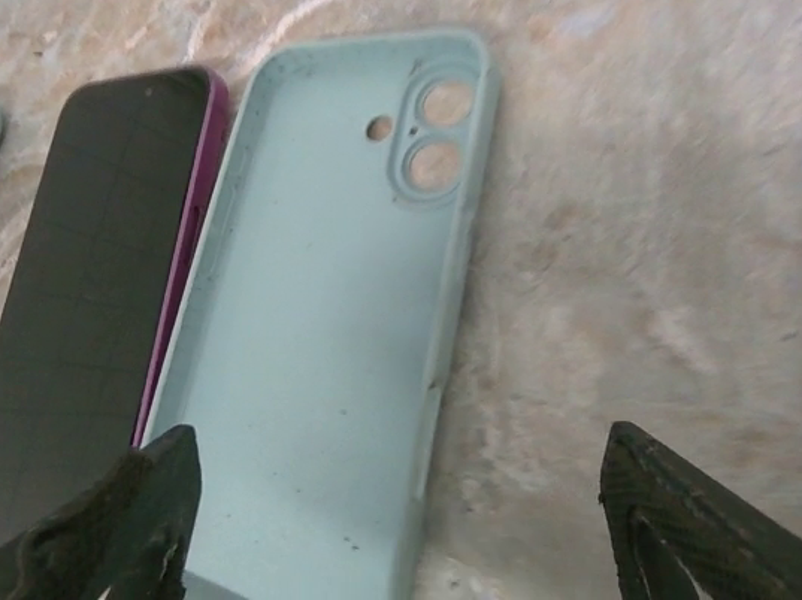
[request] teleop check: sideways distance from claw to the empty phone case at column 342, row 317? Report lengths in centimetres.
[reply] 1.5 centimetres to the left
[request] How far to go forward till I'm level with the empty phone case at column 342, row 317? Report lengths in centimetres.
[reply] approximately 5.3 centimetres
